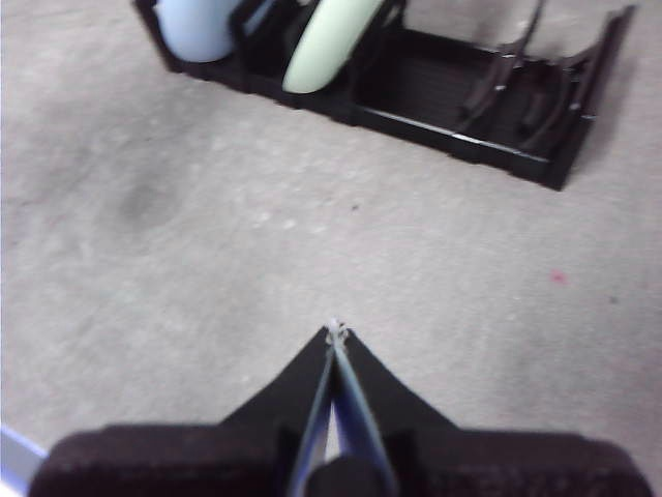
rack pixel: 486,98
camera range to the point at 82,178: 0.432 metres.
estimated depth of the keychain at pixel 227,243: Can't see any keychain.
